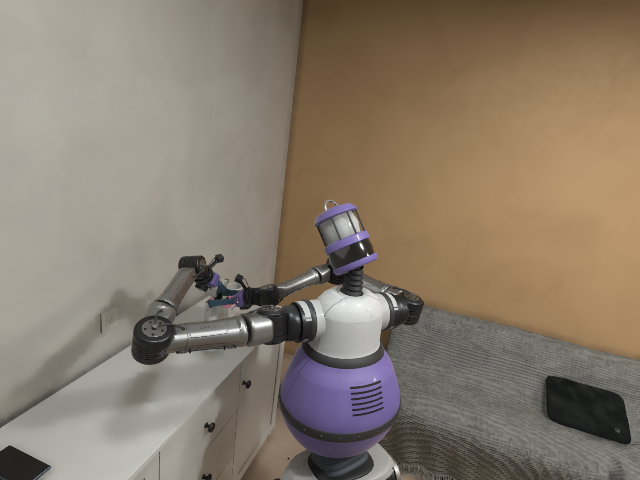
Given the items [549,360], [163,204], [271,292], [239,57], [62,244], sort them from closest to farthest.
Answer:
[62,244], [271,292], [163,204], [239,57], [549,360]

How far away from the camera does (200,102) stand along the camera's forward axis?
62.83 inches

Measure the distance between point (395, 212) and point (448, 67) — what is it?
86.3 cm

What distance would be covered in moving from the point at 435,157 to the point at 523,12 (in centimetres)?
81.7

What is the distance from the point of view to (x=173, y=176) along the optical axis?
1538 mm

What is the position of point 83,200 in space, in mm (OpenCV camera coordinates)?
(-725, -121, 1176)

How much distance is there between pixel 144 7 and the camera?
123.3cm

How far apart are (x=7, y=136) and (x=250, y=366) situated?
45.58 inches

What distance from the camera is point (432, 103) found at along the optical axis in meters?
2.184

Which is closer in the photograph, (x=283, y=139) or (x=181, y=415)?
(x=181, y=415)

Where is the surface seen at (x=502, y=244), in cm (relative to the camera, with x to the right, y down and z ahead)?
(106.8, 2.6, 224.4)

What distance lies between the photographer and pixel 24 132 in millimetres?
974

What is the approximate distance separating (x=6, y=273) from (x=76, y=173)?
328 mm

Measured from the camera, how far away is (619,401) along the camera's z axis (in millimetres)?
1986

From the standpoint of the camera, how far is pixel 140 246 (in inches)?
57.07

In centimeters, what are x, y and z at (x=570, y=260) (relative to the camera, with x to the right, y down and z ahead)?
(140.3, 11.5, 214.8)

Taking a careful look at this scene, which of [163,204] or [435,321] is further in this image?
[435,321]

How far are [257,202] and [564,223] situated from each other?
1734 mm

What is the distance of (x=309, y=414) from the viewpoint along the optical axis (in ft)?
3.745

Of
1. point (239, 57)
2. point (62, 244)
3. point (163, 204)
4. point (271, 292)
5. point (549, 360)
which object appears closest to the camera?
point (62, 244)

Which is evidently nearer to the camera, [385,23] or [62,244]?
[62,244]

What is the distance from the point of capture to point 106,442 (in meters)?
1.065

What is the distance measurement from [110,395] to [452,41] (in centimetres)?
226.5
